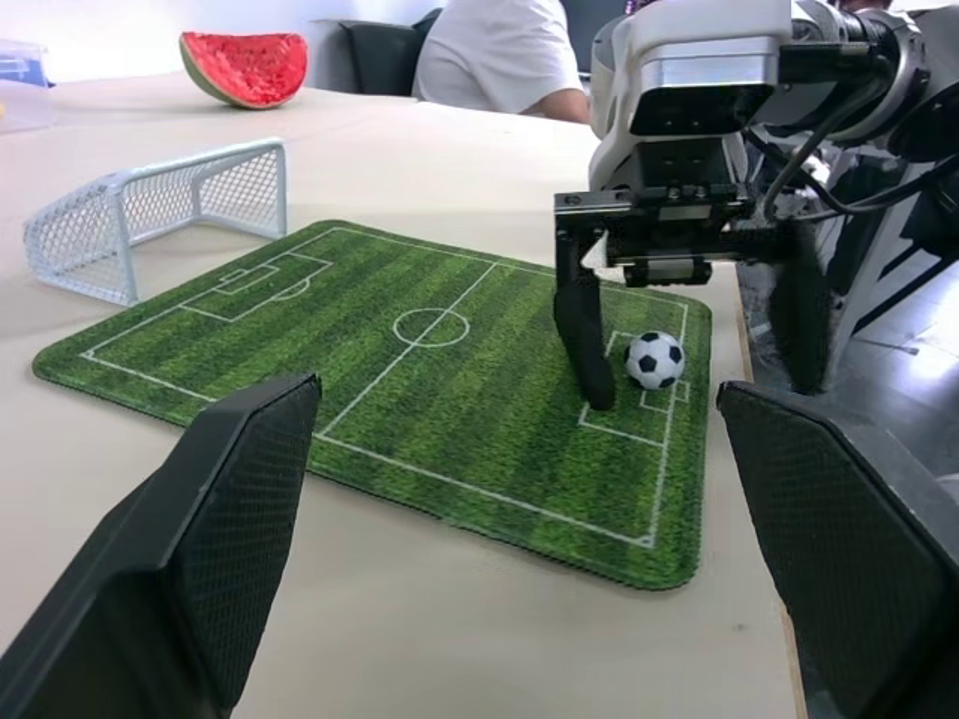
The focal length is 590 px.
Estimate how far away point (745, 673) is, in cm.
14.2
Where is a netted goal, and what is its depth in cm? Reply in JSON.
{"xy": [162, 208], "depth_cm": 34.0}
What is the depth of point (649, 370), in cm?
23.7
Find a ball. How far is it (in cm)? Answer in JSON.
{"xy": [655, 360], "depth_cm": 23.6}
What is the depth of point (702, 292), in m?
0.340
